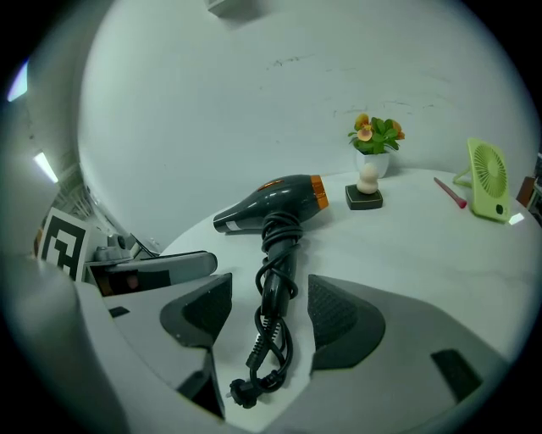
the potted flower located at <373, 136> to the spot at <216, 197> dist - 0.522m
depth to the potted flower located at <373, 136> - 0.200m
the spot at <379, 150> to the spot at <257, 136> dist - 0.294m
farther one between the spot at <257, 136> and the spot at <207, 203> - the spot at <207, 203>
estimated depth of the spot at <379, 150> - 0.209m
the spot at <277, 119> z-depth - 0.271m
